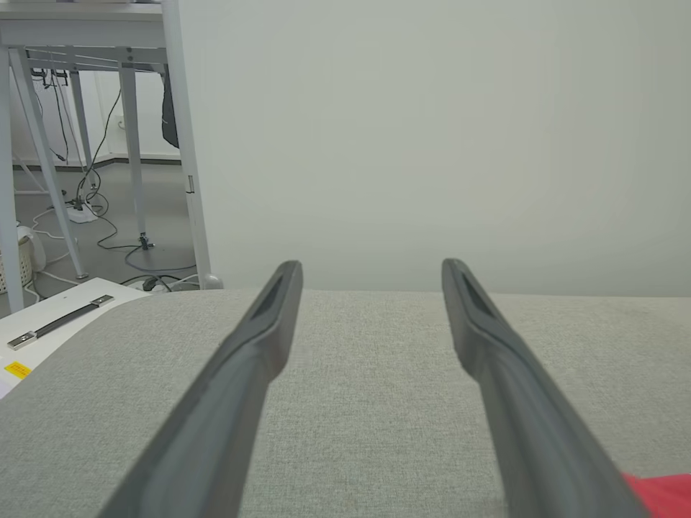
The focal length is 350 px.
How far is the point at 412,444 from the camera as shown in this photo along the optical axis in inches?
10.00

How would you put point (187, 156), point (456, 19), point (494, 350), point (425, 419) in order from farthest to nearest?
point (187, 156) > point (456, 19) > point (425, 419) > point (494, 350)

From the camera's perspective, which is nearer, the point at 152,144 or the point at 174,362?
the point at 174,362

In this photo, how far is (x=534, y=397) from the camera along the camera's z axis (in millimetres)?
66

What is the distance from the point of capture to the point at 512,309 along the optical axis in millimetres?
426

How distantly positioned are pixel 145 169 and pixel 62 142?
0.51 metres

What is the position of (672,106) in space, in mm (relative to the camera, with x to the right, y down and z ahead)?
(516, -240, 507)

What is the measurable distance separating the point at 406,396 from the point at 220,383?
0.25 metres

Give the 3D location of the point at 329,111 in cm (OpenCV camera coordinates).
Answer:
(-2.6, -23.8, 55.8)

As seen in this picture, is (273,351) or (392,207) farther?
(392,207)

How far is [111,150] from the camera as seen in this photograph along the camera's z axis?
92.63 inches

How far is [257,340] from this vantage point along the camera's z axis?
0.08 meters

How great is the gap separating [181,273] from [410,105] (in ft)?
3.04

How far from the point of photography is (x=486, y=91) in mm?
524

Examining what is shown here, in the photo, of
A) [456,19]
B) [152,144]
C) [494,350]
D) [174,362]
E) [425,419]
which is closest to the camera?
[494,350]

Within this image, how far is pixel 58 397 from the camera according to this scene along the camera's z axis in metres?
0.30

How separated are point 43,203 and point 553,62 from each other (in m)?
2.13

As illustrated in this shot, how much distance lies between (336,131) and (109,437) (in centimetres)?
48.8

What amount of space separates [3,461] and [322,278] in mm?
501

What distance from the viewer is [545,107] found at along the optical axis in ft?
1.73

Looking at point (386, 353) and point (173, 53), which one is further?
point (173, 53)

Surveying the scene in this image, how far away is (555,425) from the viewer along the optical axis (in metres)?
0.06

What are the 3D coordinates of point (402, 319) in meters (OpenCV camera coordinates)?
(0.064, 0.069, 0.398)
